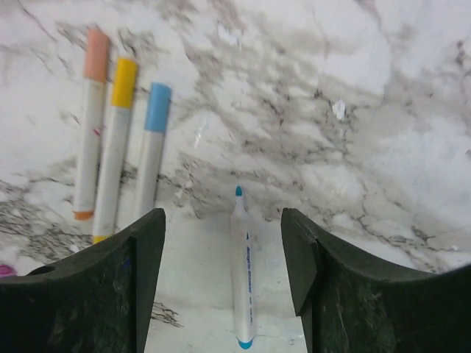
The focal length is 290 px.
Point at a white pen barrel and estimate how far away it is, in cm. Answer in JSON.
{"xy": [152, 141], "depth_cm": 18.4}
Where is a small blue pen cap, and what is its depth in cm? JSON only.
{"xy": [159, 98], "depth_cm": 18.2}
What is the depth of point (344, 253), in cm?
8.6
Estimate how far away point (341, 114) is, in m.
0.187
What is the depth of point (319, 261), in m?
0.087
